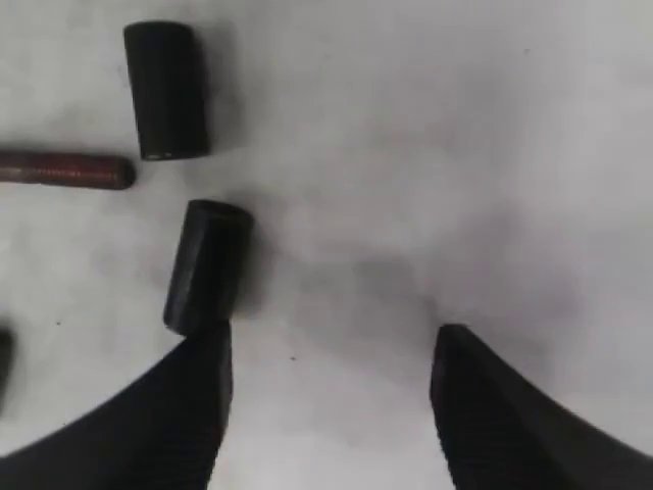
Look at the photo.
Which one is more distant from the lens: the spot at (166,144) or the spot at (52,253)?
The spot at (52,253).
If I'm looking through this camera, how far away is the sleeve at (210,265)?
13.2 cm.
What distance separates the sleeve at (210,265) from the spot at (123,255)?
3.9 cm.
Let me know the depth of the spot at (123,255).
15.4 cm.
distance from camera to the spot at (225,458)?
15.6 cm.
